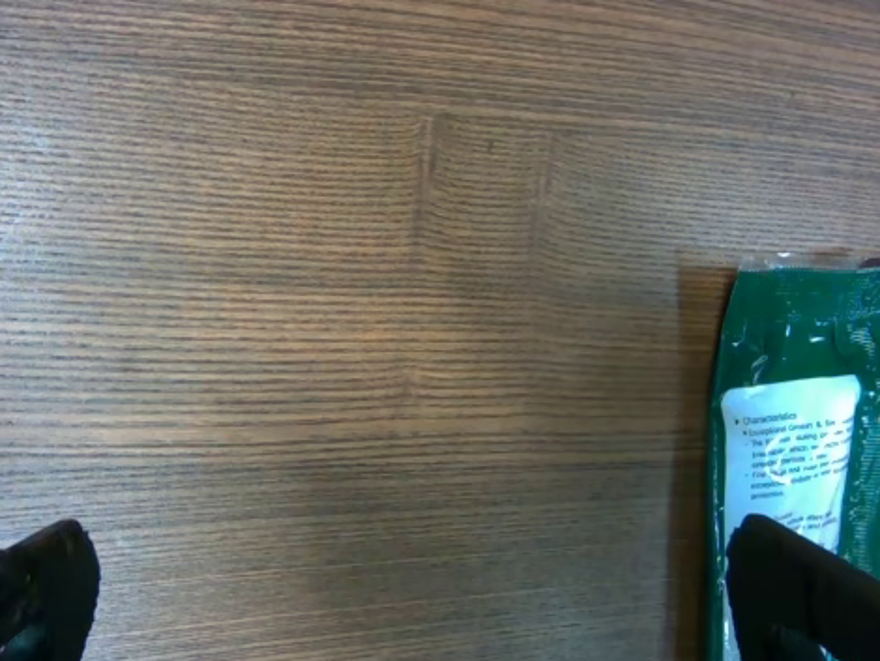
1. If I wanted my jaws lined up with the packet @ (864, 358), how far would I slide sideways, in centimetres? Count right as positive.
15.7
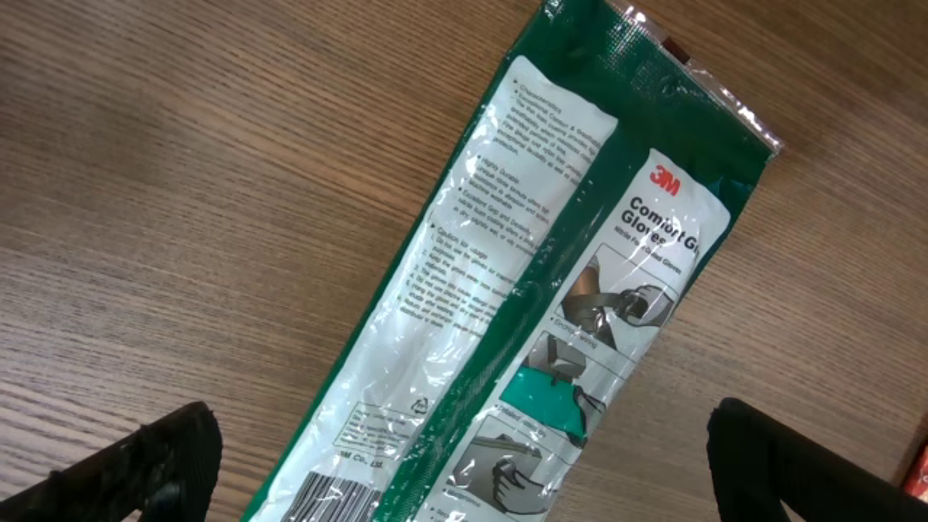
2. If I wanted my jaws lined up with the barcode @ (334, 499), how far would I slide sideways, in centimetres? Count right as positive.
-5.7
